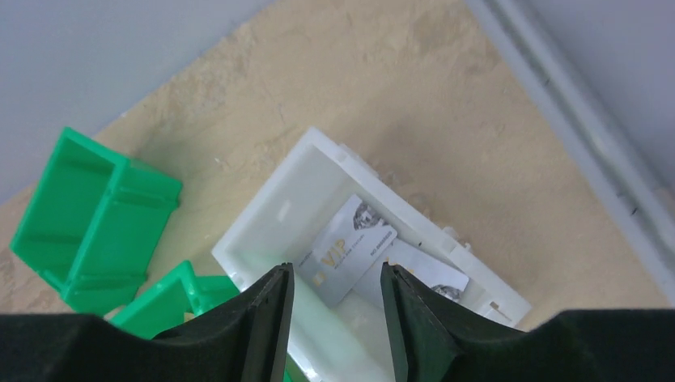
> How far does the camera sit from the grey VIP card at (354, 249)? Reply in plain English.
29.3cm or so.
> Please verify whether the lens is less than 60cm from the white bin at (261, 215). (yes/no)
Yes
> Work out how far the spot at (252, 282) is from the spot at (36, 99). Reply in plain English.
Roughly 38.0cm in a straight line.
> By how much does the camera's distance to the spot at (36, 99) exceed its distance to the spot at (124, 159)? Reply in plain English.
Estimated 9.2cm.
